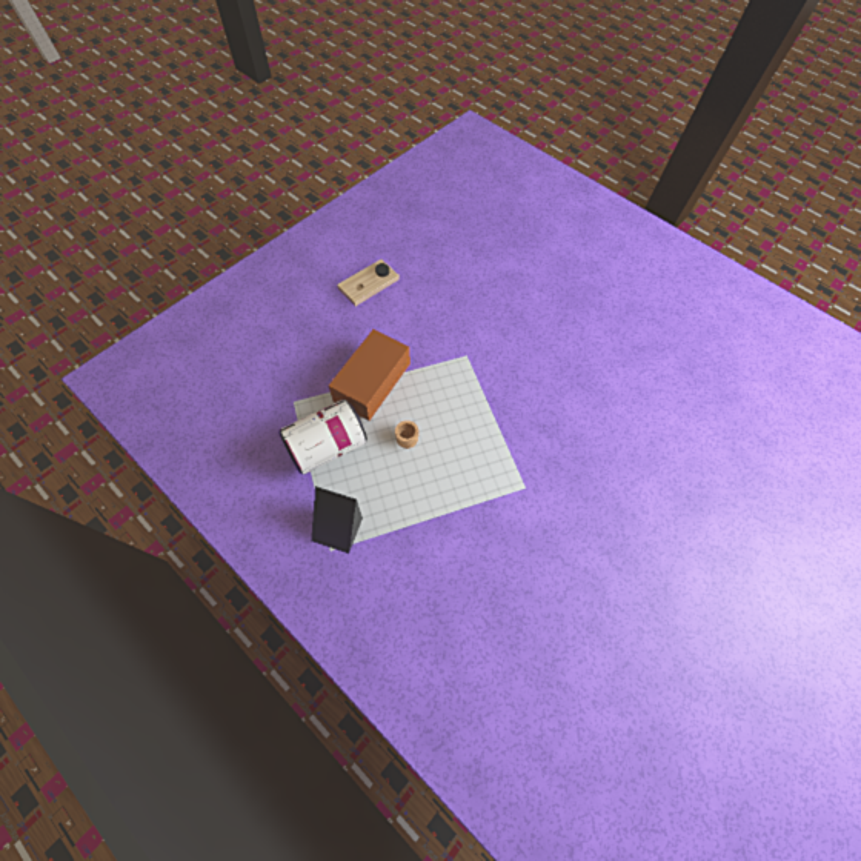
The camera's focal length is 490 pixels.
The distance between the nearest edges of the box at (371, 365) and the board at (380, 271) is 3.9 in.
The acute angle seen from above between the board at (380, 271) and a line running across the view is 41°.
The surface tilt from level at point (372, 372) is 0°.
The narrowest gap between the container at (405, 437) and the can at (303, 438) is 1.7 in.
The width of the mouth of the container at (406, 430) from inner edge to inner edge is 1.0 in.
